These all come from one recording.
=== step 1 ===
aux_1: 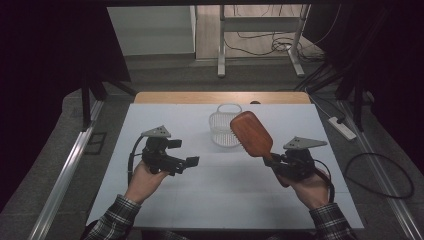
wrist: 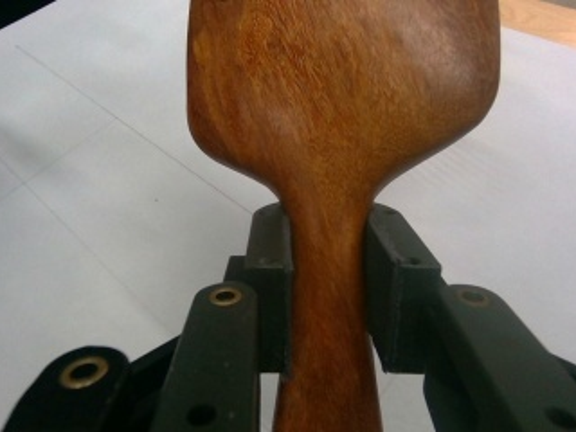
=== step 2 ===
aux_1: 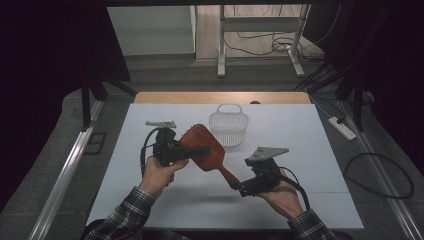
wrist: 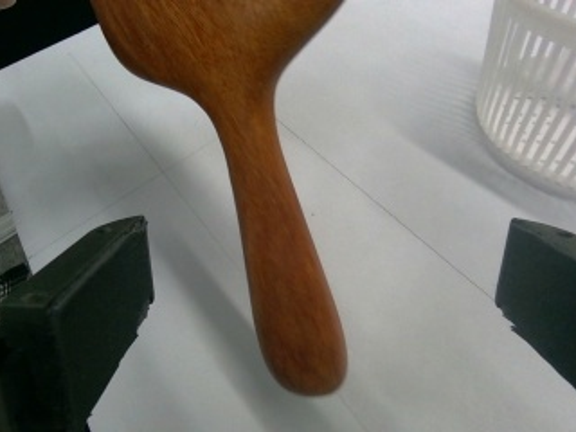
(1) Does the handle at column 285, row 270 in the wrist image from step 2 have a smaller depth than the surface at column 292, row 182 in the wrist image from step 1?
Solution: No.
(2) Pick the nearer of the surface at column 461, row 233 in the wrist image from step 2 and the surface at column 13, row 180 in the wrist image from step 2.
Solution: surface at column 461, row 233 in the wrist image from step 2
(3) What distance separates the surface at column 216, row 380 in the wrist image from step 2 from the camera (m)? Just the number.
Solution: 0.202
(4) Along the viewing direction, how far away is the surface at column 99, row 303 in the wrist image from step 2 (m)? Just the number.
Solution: 0.071
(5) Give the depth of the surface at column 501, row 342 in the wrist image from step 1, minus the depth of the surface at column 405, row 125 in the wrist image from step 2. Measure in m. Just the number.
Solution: -0.222
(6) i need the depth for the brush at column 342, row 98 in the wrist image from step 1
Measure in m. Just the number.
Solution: 0.079
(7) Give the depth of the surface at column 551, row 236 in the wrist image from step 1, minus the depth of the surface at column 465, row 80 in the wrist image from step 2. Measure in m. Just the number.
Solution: -0.050
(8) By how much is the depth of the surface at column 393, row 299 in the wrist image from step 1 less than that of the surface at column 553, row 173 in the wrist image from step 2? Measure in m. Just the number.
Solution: 0.156
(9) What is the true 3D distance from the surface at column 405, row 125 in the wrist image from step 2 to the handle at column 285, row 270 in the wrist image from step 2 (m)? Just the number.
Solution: 0.201
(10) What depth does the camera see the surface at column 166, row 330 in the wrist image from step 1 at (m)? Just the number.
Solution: 0.236
